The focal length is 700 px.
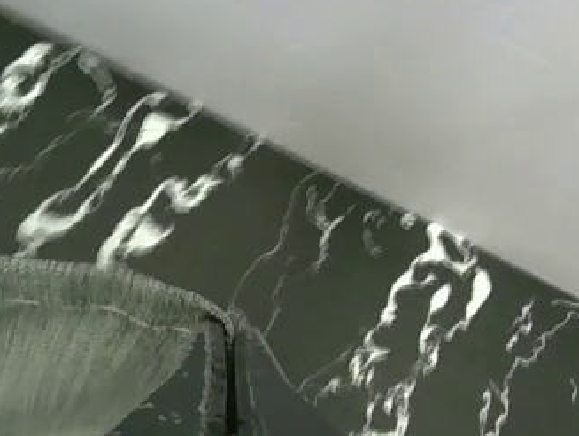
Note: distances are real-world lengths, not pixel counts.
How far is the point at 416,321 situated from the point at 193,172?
12.9cm

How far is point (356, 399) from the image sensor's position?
11.68 inches

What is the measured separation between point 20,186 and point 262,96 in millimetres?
125

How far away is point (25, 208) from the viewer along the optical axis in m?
0.324

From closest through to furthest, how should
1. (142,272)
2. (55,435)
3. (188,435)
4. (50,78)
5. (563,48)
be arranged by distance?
(188,435)
(563,48)
(55,435)
(142,272)
(50,78)

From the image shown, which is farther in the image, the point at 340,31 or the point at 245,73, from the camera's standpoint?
the point at 245,73

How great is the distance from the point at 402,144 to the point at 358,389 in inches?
4.27

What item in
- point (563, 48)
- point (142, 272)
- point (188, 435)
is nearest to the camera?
point (188, 435)

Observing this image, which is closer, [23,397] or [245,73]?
[23,397]

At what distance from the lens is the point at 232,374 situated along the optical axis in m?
0.113

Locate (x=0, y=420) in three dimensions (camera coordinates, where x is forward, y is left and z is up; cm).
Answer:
(27.0, 11.7, -8.2)

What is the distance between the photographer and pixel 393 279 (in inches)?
12.90

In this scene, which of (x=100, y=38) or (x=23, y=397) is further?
(x=100, y=38)

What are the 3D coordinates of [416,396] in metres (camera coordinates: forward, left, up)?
(0.301, -0.055, -0.077)

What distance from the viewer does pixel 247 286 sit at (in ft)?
1.040

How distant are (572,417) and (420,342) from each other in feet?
0.235

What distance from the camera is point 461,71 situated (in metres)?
0.265

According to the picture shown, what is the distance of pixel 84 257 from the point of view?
31.4cm

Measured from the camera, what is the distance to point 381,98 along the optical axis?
0.972 feet

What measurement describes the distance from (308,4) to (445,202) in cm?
11.4

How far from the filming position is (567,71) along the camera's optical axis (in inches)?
9.55

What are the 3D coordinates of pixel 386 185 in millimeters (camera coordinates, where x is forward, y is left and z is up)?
(340, -46, 15)

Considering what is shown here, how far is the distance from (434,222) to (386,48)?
10.4cm
